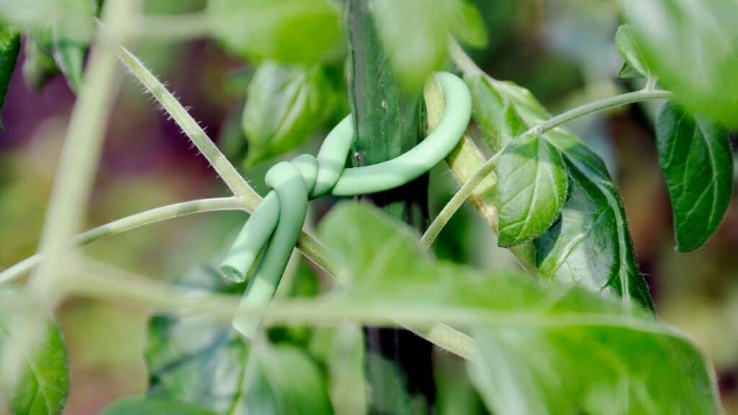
Camera-to-thin branch seen at (535, 129) range? Tell me briefly.
Maybe 310 mm.
